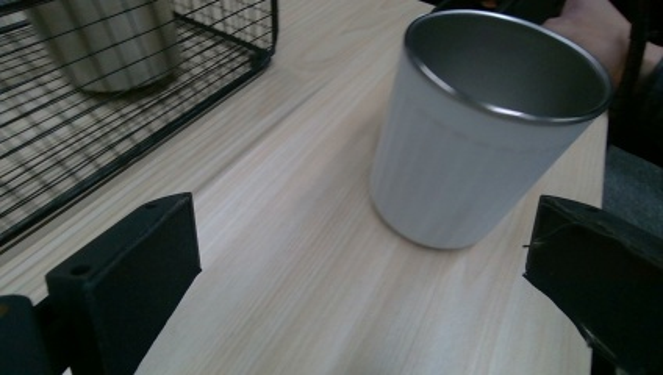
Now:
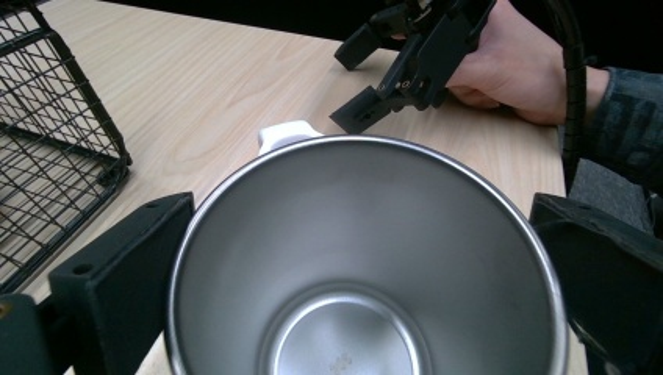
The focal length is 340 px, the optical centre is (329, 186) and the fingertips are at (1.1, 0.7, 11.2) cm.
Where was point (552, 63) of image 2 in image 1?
[620, 34]
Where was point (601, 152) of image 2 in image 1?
[642, 116]
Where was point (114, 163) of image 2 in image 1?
[261, 51]
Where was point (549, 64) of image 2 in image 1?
[617, 35]
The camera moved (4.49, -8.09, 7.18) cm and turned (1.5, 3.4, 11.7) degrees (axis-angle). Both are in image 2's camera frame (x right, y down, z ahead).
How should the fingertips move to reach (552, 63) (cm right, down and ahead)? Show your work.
Match in image 1: (620, 34)
Lens distortion: small
With the camera's turn undone = (620, 34) rotated by (-1.5, -3.4, -11.7) degrees = (550, 0)
Shift in y = 0 - 63 = -63 px
Pixels from centre = 0 - 186 = -186 px
Depth = (focal length * move down - pixels from centre * move ahead) / shift = (340 * (-8.09) - (-186) * 7.18) / (-63) = (-2750.6 - (-1335.48)) / (-63) = -1415.12 / (-63) = 22.5 cm
Right of the camera: about 15.0 cm
Down from the camera: about -8.3 cm
Offset = (right, down, depth) - fingertips = (15.0, -8.3, 22.5) - (1.1, 0.7, 11.2) = (13.9, -9.0, 11.3) cm
If I closed now, would that point be between the fingertips? no
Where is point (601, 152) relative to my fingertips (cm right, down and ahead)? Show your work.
Match in image 1: (642, 116)
Lens distortion: small
With the camera's turn undone = (642, 116) rotated by (-1.5, -3.4, -11.7) degrees = (586, 72)
Shift in y = 72 - 152 = -80 px
Pixels from centre = 72 - 186 = -114 px
Depth = (focal length * move down - pixels from centre * move ahead) / shift = (340 * (-8.09) - (-114) * 7.18) / (-80) = (-2750.6 - (-818.52)) / (-80) = -1932.08 / (-80) = 24.2 cm
Right of the camera: about 19.6 cm
Down from the camera: about -2.5 cm
Offset = (right, down, depth) - fingertips = (19.6, -2.5, 24.2) - (1.1, 0.7, 11.2) = (18.5, -3.2, 13.0) cm
If I closed now, would that point be between the fingertips? no
